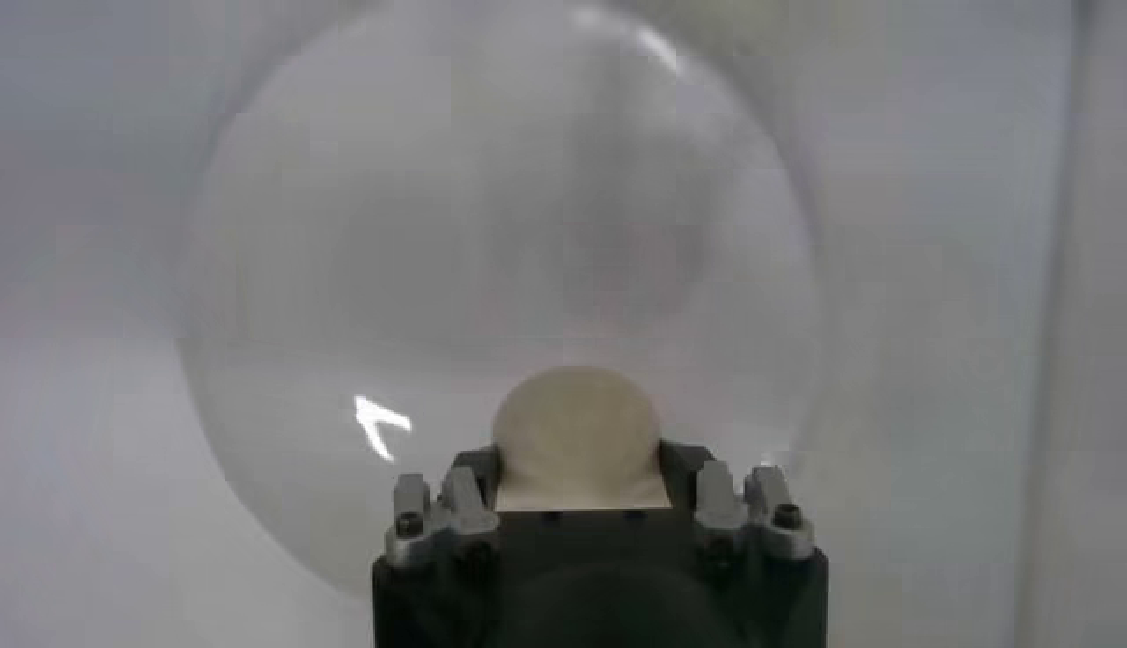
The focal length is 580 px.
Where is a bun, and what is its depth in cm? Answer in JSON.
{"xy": [576, 437], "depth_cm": 21.8}
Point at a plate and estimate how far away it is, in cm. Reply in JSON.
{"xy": [354, 265], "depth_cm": 29.7}
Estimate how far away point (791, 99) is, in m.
0.316
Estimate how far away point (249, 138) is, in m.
0.273
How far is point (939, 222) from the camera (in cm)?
32.5
